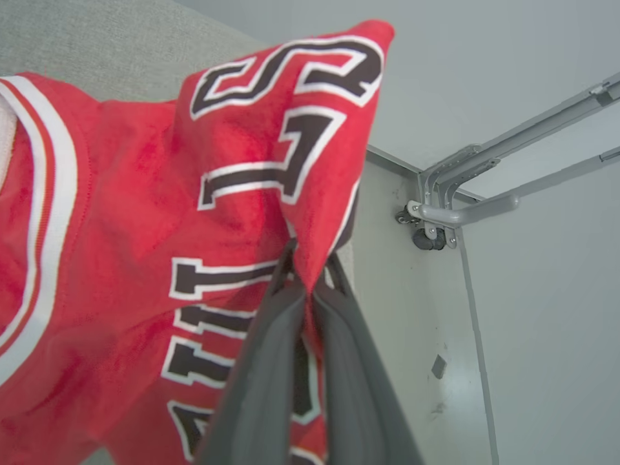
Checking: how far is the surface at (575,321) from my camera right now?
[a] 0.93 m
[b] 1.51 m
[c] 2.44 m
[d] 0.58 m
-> d
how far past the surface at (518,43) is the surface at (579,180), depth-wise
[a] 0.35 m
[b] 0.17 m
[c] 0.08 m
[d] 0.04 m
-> c
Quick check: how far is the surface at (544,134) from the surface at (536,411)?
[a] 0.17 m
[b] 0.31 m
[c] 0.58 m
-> c
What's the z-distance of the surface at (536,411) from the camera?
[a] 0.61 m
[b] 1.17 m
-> a
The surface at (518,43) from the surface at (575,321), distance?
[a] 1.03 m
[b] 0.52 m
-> b
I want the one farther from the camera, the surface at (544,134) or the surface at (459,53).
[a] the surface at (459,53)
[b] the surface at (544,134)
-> b
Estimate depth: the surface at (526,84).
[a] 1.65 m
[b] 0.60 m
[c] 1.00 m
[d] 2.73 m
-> b
